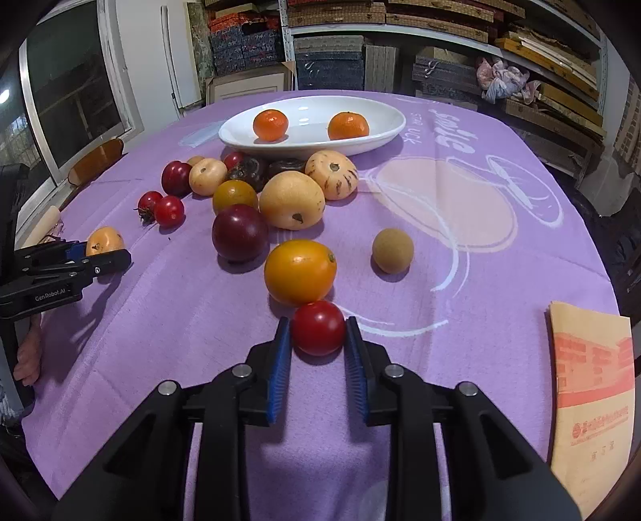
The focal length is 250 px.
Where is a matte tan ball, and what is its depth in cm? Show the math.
Position in the image: (393, 251)
Endpoints: (391, 275), (395, 228)
Size in pixels = sqrt((395 - 391)^2 + (275 - 228)^2) = 47 px
Actual size: about 3.0 cm
Distance from the camera = focal length * actual size / size in pixels = 250 * 3.0 / 47 = 16.0 cm
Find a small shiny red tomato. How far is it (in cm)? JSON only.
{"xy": [318, 328], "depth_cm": 11.2}
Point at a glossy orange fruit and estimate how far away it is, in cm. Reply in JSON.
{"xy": [301, 271], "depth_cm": 12.4}
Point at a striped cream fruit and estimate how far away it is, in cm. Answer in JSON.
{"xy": [332, 174], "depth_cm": 19.4}
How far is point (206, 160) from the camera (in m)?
0.231
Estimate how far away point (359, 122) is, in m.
0.240
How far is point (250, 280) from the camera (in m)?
0.163
